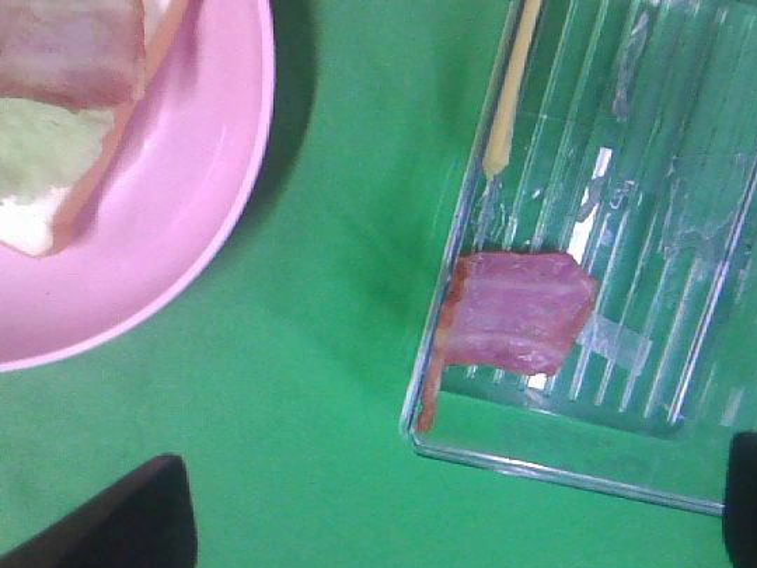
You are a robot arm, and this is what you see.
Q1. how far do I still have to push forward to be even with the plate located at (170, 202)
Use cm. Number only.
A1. 14.4

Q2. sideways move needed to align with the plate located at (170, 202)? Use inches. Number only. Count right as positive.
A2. -3.7

